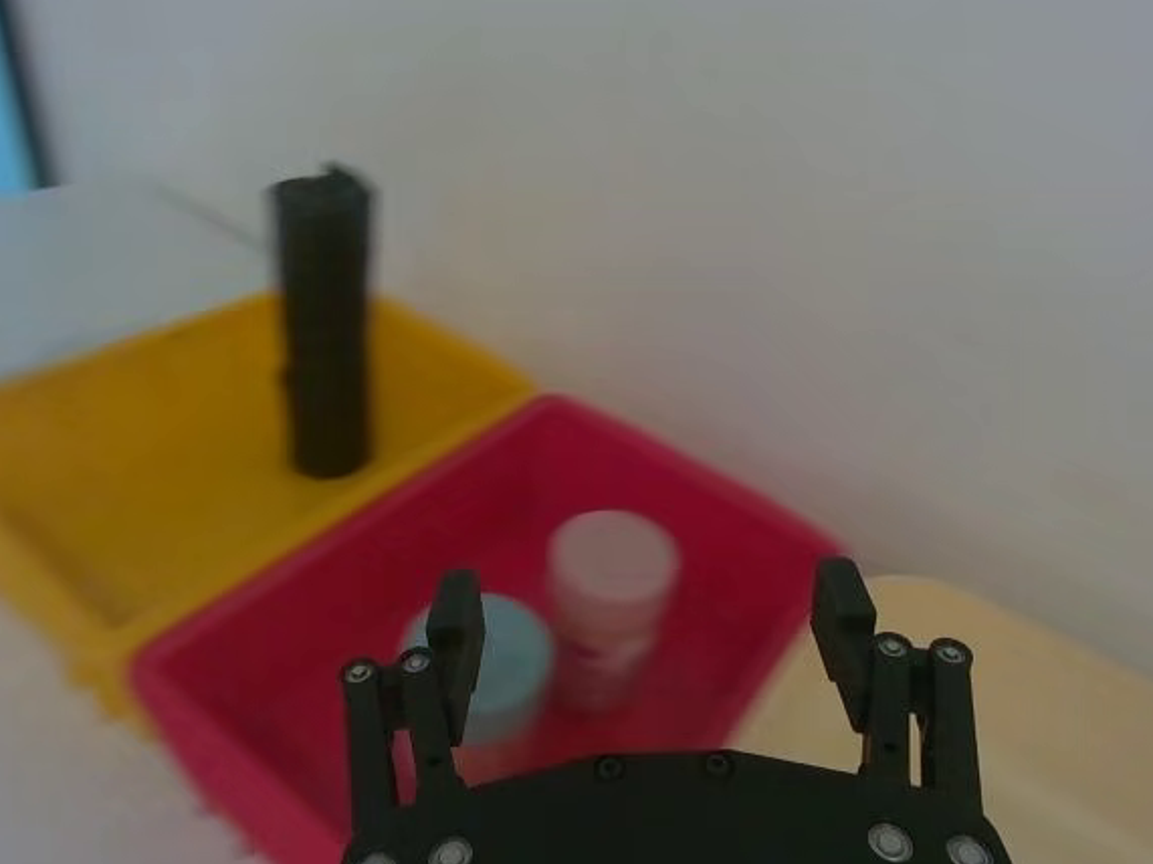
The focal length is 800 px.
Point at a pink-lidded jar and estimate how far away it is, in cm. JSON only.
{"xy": [612, 560], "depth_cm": 32.9}
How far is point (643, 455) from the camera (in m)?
0.399
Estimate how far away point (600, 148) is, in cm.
42.0
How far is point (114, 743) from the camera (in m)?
0.313
